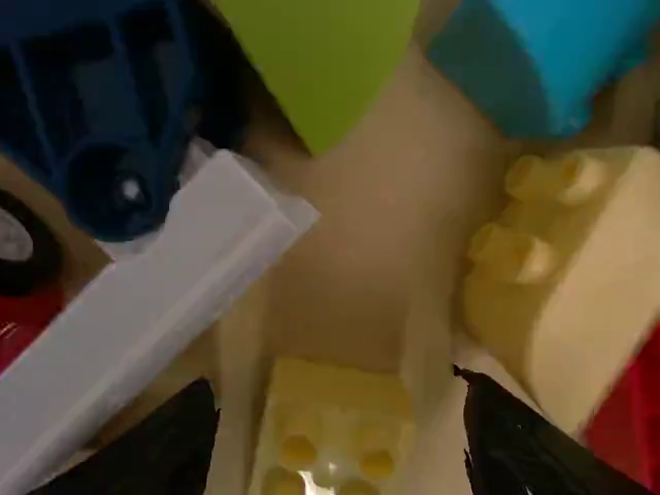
### Up or down, going by the wrist camera, to point the end effector at the sloped pale yellow block at (x=562, y=288)?
up

### Is the sloped pale yellow block at (x=562, y=288) to the gripper's left or to its right?
right

